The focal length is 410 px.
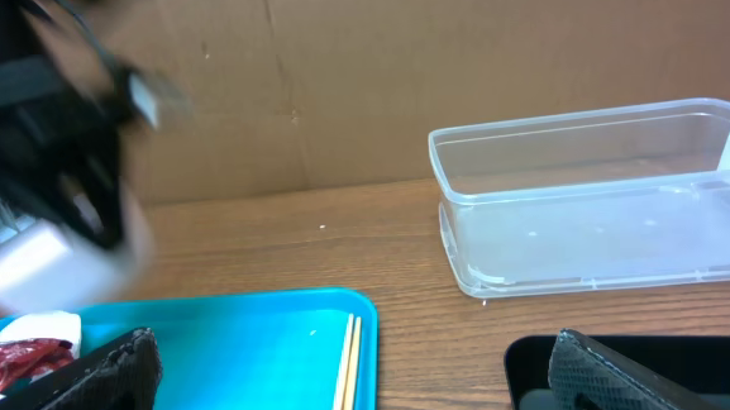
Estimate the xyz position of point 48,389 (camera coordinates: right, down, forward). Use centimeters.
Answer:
(-5.0, 2.9, 6.4)

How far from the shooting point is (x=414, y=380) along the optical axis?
30.6 centimetres

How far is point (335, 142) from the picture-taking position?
2.014 ft

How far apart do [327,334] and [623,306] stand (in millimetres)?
247

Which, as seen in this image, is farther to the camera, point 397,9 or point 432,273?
point 397,9

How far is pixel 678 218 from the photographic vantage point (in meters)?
0.329

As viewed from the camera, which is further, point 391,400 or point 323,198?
point 323,198

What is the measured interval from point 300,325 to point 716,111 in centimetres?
48.5

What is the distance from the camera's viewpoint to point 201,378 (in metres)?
0.331

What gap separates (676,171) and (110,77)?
58.0 cm

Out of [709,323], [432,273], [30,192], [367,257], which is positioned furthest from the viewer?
[367,257]

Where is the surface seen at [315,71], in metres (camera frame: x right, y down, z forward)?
(-0.069, -0.185, 0.564)

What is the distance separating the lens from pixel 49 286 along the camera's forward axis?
10.44 inches

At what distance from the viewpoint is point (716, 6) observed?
19.68 inches

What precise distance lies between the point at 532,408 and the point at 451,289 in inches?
5.42

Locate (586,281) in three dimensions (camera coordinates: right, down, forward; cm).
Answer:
(19.4, 6.7, 36.4)

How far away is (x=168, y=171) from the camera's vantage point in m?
0.655

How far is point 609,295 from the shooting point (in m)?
0.356

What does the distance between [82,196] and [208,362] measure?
17.2 centimetres

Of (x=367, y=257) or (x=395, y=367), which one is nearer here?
(x=395, y=367)

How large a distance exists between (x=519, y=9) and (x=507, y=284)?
13.82 inches

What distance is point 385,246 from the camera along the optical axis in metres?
0.478

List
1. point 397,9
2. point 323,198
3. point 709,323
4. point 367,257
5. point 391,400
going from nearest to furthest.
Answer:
point 391,400, point 709,323, point 367,257, point 397,9, point 323,198
